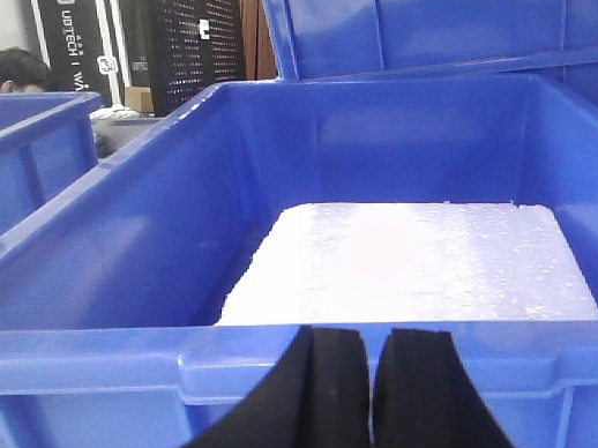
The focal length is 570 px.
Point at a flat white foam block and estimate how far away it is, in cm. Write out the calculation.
Position in the image: (410, 261)
Edges: (250, 264), (575, 260)
Apparent size = sqrt((575 - 250)**2 + (264 - 260)**2) = 325 px
Physical size ~ 23.8 cm
Distance from the camera = focal length * physical size / apparent size = 570 * 23.8 / 325 = 41.7 cm
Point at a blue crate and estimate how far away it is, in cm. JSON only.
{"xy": [508, 367], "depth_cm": 17.6}
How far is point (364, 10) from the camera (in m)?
0.58
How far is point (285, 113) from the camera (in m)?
0.62
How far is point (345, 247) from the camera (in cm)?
45.0
